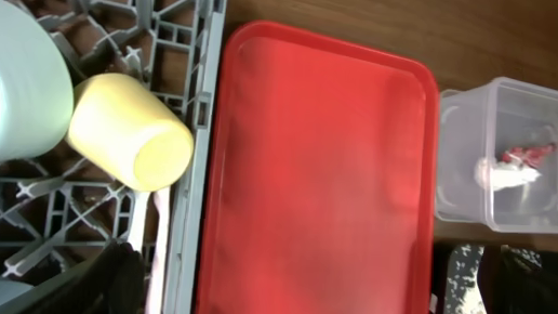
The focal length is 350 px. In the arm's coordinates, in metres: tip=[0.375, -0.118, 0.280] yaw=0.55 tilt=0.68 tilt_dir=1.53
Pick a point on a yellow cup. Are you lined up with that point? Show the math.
Yellow cup: at (131, 136)
Spot straight below the gripper: (193, 194)
Offset right in the image ~ -0.053 m
Offset up in the image ~ 0.047 m
Image right, in the arm's axes = (cos(yaw), sin(yaw)) = (cos(0.55), sin(0.55)) = (0.853, 0.523)
Image up, in the arm's axes = (-sin(yaw), cos(yaw)) = (-0.523, 0.853)
Move = offset right * image right + offset up * image up = -0.053 * (0.853, 0.523) + 0.047 * (-0.523, 0.853) = (-0.070, 0.012) m
Goal = tip + move = (0.375, -0.118) + (-0.070, 0.012) = (0.305, -0.106) m
Distance to move = sqrt((-0.070)**2 + 0.012**2) = 0.071 m
Lined up (within 0.02 m)? 0.071 >= 0.02, so no
